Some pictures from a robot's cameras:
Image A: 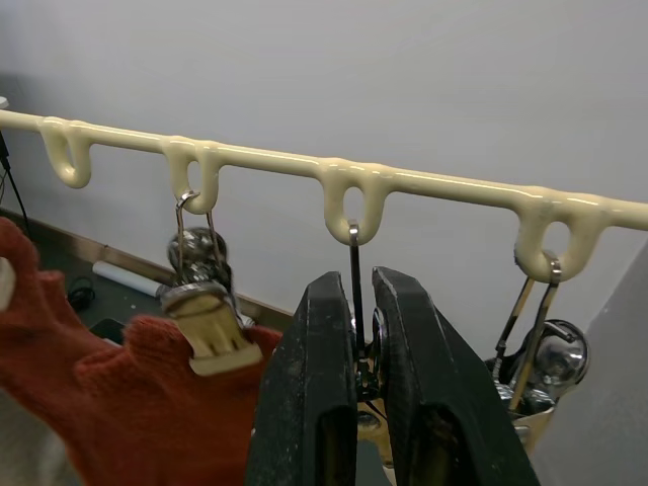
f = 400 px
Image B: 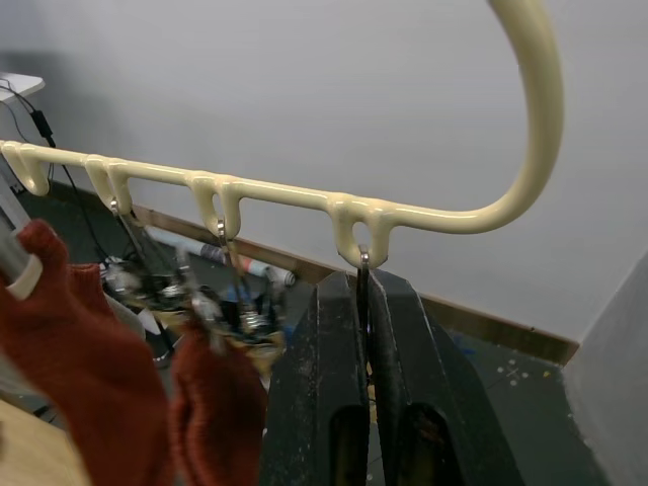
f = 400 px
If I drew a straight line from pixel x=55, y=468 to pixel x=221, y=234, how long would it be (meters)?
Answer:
0.274
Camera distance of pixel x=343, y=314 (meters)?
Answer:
0.076
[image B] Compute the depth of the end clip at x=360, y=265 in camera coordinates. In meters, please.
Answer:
0.105
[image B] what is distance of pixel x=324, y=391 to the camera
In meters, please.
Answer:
0.061
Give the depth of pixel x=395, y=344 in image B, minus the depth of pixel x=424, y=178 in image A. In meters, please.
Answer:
-0.036
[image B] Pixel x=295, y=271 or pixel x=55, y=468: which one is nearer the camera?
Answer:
pixel x=55, y=468
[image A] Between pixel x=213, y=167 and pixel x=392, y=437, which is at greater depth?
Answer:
pixel x=213, y=167
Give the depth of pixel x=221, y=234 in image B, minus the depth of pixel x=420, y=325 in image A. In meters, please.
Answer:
0.057
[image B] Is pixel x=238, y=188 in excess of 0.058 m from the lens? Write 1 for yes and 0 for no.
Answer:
1
